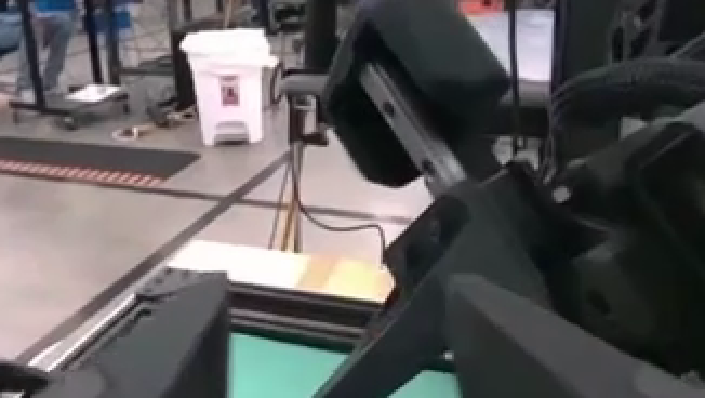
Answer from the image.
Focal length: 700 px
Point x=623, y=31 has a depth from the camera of 27 centimetres.
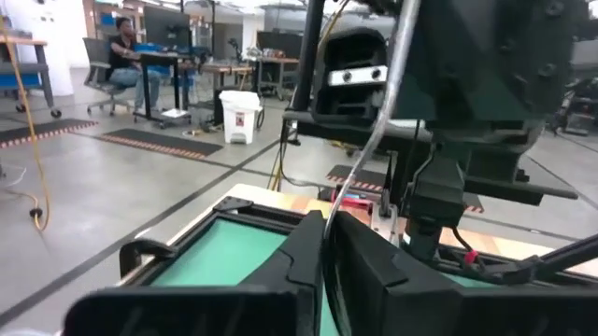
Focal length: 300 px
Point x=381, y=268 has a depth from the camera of 6 centimetres.
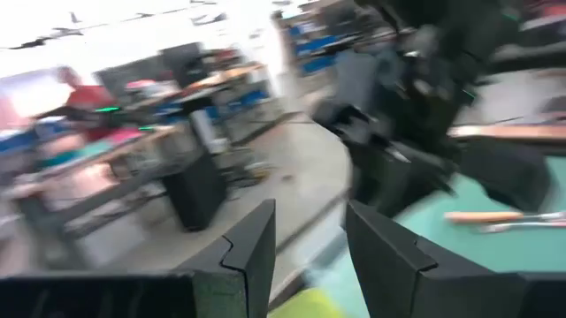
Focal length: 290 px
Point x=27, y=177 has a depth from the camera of 224 centimetres.
